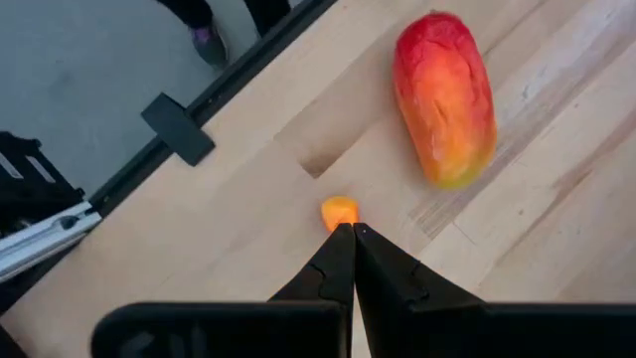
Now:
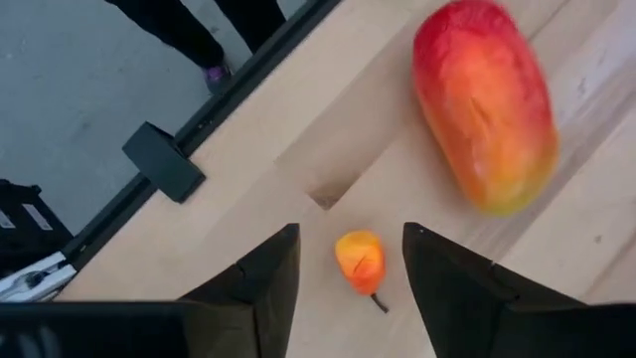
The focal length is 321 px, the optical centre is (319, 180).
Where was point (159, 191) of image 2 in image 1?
[175, 154]
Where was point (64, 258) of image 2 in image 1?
[90, 206]
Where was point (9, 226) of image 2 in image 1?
[18, 176]
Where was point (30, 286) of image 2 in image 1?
[65, 228]
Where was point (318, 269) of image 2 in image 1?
[306, 225]
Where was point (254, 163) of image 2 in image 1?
[257, 136]
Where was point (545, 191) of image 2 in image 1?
[487, 174]
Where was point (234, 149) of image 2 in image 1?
[239, 123]
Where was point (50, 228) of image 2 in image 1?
[53, 180]
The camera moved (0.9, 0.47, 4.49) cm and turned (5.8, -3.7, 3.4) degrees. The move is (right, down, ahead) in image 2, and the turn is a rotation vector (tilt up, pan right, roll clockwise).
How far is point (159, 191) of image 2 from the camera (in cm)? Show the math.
Same point in image 1: (175, 154)
Lens distortion: small
Corrected for the turn = (175, 154) rotated by (-5.8, 3.7, -3.4) degrees = (199, 195)
Parallax in x = 199 − 159 = 40 px
Pixels from centre = 199 − 319 = -120 px
Depth = (focal length × move right − pixels from centre × move ahead) / parallax = (321 × 0.9 − (-120) × 4.49) / 40 = (288.9 − (-538.8)) / 40 = 827.7 / 40 = 20.7 cm
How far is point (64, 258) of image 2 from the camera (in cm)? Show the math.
Same point in image 1: (90, 206)
Lens distortion: small
Corrected for the turn = (90, 206) rotated by (-5.8, 3.7, -3.4) degrees = (120, 250)
Parallax in x = 120 − 64 = 56 px
Pixels from centre = 120 − 319 = -199 px
Depth = (focal length × move right − pixels from centre × move ahead) / parallax = (321 × 0.9 − (-199) × 4.49) / 56 = (288.9 − (-893.51)) / 56 = 1182.41 / 56 = 21.1 cm
